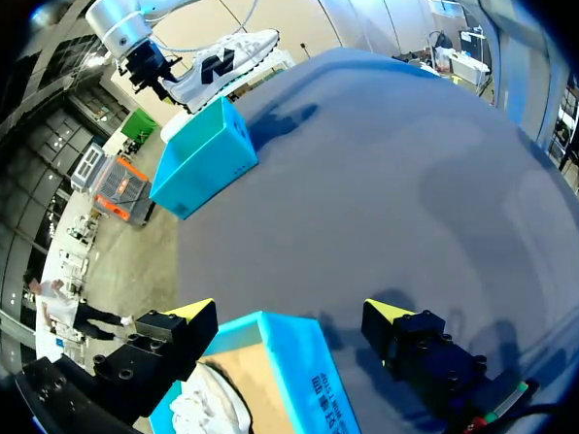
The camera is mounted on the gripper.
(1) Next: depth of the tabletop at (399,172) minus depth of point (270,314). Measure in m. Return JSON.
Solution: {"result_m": 0.149}
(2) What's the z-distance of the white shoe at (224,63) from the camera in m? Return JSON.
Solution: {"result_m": 0.337}
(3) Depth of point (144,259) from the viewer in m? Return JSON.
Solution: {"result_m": 2.238}
